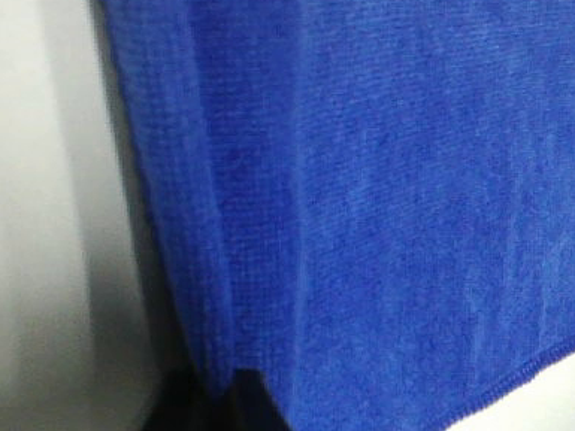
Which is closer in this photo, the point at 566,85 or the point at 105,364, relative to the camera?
the point at 105,364

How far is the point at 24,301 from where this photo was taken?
104mm

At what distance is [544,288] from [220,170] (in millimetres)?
137

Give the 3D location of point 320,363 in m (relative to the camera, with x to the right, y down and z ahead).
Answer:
(0.007, 0.030, 0.151)

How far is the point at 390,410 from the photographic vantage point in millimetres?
176

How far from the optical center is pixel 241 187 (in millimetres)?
121

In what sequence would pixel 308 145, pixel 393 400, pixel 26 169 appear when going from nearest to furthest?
pixel 26 169
pixel 308 145
pixel 393 400

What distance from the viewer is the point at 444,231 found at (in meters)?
0.175

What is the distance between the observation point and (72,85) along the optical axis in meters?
0.102

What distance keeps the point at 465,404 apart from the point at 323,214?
0.090 meters

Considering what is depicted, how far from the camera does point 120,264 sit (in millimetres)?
115

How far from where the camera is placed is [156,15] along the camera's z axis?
104 mm

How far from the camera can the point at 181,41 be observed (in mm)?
107

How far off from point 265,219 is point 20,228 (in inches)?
1.66

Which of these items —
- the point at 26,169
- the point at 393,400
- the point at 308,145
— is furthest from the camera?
the point at 393,400

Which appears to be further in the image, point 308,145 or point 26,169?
point 308,145

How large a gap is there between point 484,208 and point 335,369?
5.9cm

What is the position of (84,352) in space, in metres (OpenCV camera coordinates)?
(-0.032, 0.022, 0.114)

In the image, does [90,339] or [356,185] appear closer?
[90,339]

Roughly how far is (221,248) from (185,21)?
0.036 m

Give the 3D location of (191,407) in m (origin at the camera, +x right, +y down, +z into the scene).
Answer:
(-0.013, 0.027, 0.100)

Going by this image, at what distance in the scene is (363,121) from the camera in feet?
0.470

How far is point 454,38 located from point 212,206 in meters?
0.072
